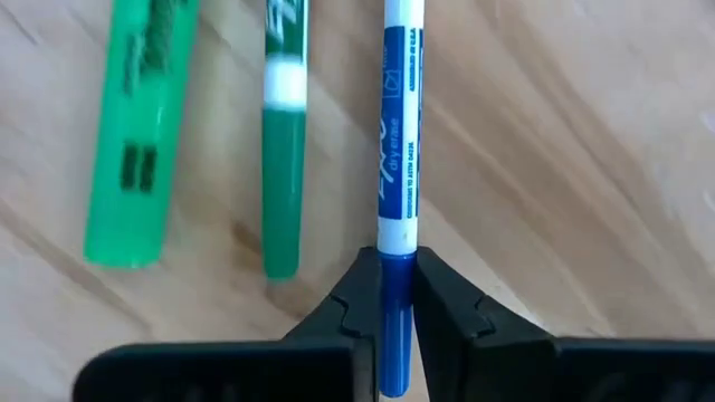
### Give the depth of the blue marker @ x=398, y=145 relative to the camera.
A. 5.6cm
B. 8.8cm
C. 13.9cm
B. 8.8cm

### depth from camera for the surface at x=242, y=258
A. 2.4cm
B. 5.0cm
C. 10.4cm
D. 1.2cm
C. 10.4cm

### Need depth of the surface at x=479, y=48 from the camera.
A. 3.4cm
B. 5.6cm
C. 9.4cm
C. 9.4cm

### Tell me how far it is between the surface at x=334, y=223 and the surface at x=251, y=69.
A. 7.7cm
B. 4.6cm
B. 4.6cm

